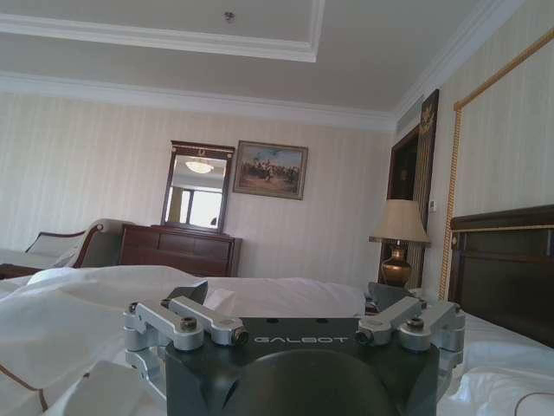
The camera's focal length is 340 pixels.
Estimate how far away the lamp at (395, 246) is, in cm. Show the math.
Physical span ≈ 57.2 cm
Edges: (383, 274), (417, 202)
Apparent span = √((417 − 383)² + (274 − 202)²) = 80 px
Depth = focal length × physical span ÷ apparent span = 340 × 57.2 ÷ 80 = 243.1 cm
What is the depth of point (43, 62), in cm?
357.7
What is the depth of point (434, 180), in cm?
251.4
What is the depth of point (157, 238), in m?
3.34
